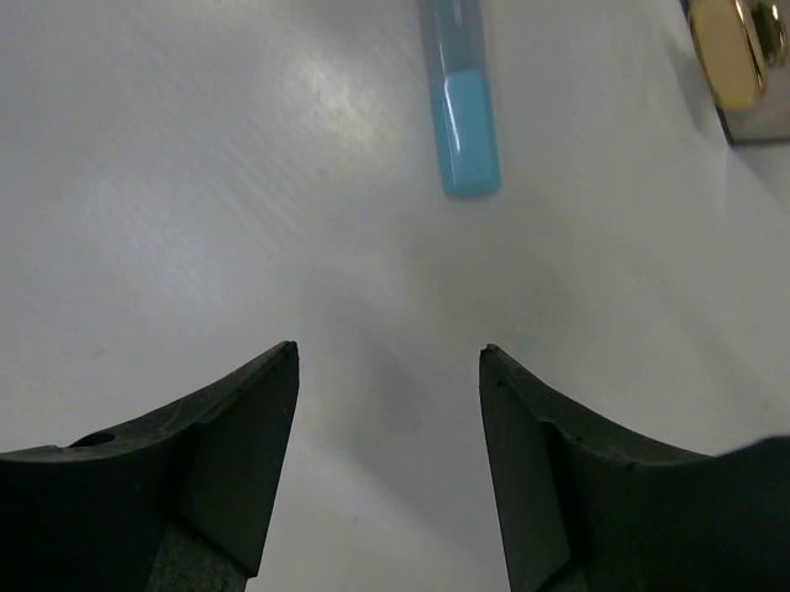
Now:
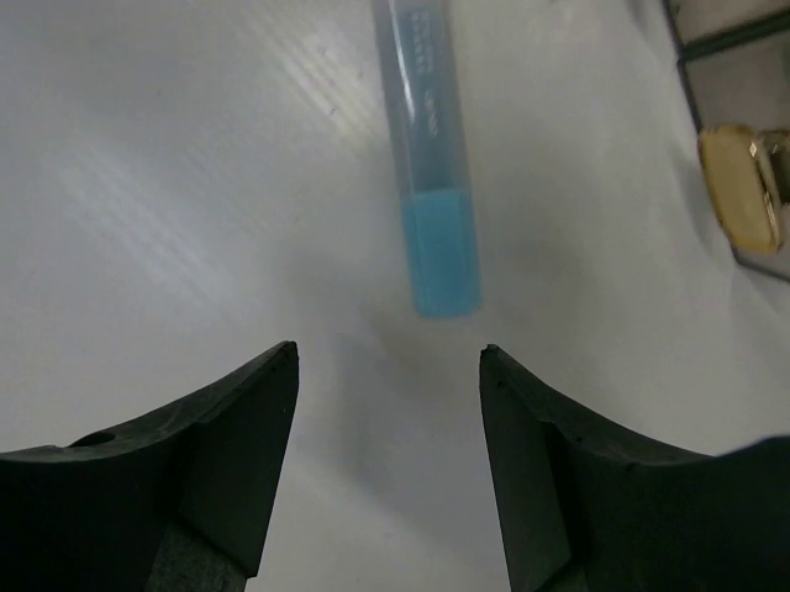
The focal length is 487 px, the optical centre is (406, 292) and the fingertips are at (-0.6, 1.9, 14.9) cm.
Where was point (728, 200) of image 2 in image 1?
[717, 61]
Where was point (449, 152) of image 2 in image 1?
[472, 38]
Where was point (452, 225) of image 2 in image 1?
[477, 97]
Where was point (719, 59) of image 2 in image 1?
out of view
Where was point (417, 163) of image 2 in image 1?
[446, 49]
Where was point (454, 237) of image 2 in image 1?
[479, 105]
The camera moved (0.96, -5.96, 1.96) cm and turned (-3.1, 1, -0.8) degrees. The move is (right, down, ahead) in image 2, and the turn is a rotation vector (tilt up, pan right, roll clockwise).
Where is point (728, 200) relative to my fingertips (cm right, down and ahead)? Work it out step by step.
Same point in image 1: (717, 61)
Lens distortion: small
Corrected for the turn = (717, 61) rotated by (3.1, -1, 0.8) degrees = (717, 35)
Shift in y = 35 - 200 = -165 px
Pixels from centre = 35 - 292 = -257 px
Depth = (focal length * move down - pixels from centre * move ahead) / shift = (487 * (-5.96) - (-257) * 1.96) / (-165) = (-2902.52 - (-503.72)) / (-165) = -2398.8 / (-165) = 14.5 cm
Right of the camera: about 9.8 cm
Down from the camera: about -2.8 cm
Offset = (right, down, depth) - fingertips = (9.8, -2.8, 14.5) - (-0.6, 1.9, 14.9) = (10.4, -4.7, -0.4) cm
Is that point where the fingertips would close? no
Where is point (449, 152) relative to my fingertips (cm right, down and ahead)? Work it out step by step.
Same point in image 1: (472, 38)
Lens distortion: small
Corrected for the turn = (472, 38) rotated by (3.1, -1, 0.8) degrees = (469, 5)
Shift in y = 5 - 152 = -147 px
Pixels from centre = 5 - 292 = -287 px
Depth = (focal length * move down - pixels from centre * move ahead) / shift = (487 * (-5.96) - (-287) * 1.96) / (-147) = (-2902.52 - (-562.52)) / (-147) = -2340 / (-147) = 15.9 cm
Right of the camera = (x - centre x) * depth / focal length = (449 - 406) * 15.9 / 487 = 1.4 cm
Down from the camera = (y - centre y) * depth / focal length = (152 - 292) * 15.9 / 487 = -4.6 cm
Offset = (right, down, depth) - fingertips = (1.4, -4.6, 15.9) - (-0.6, 1.9, 14.9) = (2.0, -6.5, 1.0) cm
Is that point where the fingertips would close? no
